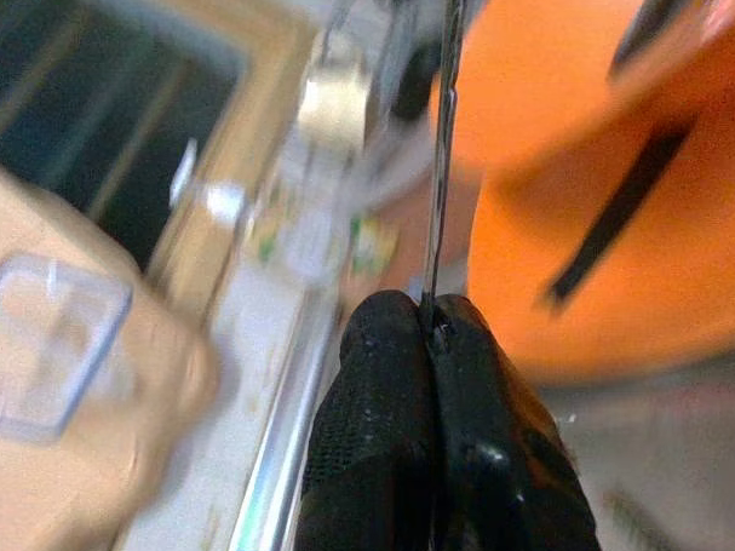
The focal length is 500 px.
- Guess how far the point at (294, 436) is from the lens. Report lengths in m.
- 0.430 m
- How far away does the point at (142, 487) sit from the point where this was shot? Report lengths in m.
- 0.394 m
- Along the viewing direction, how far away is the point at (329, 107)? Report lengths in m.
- 0.487 m
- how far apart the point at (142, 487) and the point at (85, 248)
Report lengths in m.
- 0.213 m
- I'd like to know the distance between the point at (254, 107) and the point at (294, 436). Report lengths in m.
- 0.388 m
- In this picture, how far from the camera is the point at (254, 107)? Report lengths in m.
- 0.596 m
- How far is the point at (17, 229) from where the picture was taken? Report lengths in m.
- 0.430 m
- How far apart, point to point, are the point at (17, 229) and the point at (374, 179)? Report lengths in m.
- 0.323 m
